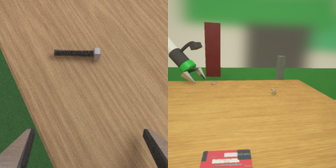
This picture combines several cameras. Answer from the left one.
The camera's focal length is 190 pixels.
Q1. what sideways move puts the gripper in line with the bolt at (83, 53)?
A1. Left by 2 mm

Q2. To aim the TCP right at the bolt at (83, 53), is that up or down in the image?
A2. Up

